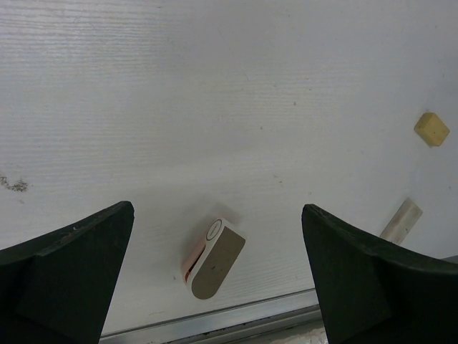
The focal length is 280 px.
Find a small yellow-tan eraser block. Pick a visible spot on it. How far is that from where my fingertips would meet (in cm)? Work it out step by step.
Where the fingertips would meet: at (215, 208), depth ≈ 14.9 cm
Small yellow-tan eraser block: at (430, 127), depth ≈ 29.2 cm
Ahead = object depth - fingertip depth = 29.2 - 14.9 = 14.3 cm
Right of the fingertips ≈ 22.1 cm
Down from the fingertips ≈ -6.9 cm
Distance = sqrt(ahead^2 + right^2 + down^2) = sqrt(14.3^2 + 22.1^2 + (-6.9)^2) = 27.2 cm
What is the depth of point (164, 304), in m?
0.254
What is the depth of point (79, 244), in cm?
9.7
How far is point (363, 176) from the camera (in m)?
0.291
